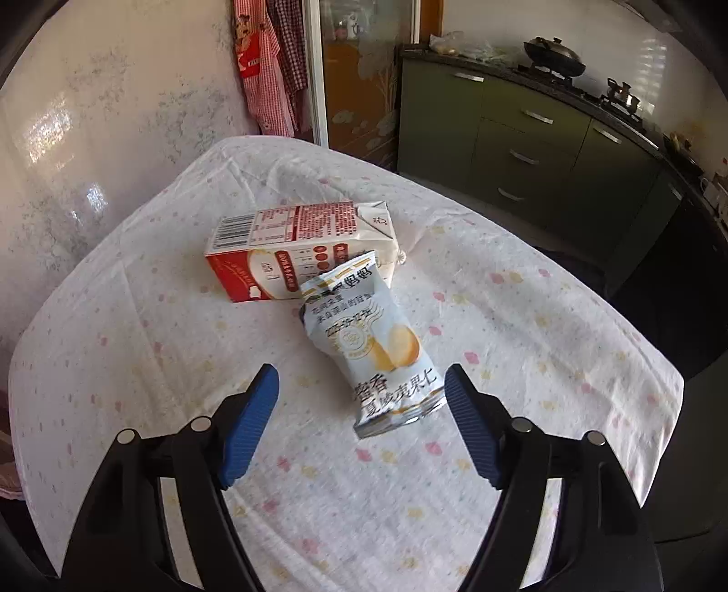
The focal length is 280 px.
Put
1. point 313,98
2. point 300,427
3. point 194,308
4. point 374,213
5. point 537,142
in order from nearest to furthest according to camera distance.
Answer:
point 300,427 < point 374,213 < point 194,308 < point 313,98 < point 537,142

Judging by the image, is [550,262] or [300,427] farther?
[550,262]

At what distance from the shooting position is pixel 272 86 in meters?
0.704

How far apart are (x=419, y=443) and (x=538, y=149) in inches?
50.25

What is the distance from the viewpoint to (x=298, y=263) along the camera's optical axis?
16.0 cm

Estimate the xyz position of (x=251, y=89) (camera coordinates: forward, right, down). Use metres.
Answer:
(0.712, -0.378, -0.724)

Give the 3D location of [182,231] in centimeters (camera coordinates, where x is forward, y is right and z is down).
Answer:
(23.7, -18.1, -6.8)

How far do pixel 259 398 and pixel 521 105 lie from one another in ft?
4.253

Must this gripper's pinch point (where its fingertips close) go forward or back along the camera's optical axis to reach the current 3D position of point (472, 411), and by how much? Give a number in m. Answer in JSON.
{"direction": "back", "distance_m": 0.046}

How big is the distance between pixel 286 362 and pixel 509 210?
138.6 centimetres

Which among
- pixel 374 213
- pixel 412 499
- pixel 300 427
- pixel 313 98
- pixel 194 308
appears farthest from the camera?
pixel 313 98

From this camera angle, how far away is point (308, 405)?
0.472 feet

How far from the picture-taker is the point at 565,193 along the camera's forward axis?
0.944 metres

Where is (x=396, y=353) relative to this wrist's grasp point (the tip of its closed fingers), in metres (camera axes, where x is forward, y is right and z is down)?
(0.008, 0.017, -0.009)

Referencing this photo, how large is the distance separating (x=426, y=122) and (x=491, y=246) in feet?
4.109

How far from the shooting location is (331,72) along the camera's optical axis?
0.704 metres

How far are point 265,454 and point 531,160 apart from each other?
1337 millimetres

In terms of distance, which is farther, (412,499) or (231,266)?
(231,266)

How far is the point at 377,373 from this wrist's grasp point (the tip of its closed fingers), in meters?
0.007

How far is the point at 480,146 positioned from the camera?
1.056m

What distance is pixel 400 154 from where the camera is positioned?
1.333m

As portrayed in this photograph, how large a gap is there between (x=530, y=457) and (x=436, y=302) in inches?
5.14

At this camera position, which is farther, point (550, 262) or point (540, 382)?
point (550, 262)

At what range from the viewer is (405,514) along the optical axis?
0.108 m

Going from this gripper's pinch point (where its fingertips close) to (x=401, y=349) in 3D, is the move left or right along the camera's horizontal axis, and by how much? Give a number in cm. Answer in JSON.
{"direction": "right", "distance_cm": 2.0}

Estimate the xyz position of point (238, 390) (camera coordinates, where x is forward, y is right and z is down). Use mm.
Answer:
(148, -72, 54)

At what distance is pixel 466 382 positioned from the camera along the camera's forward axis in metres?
0.097
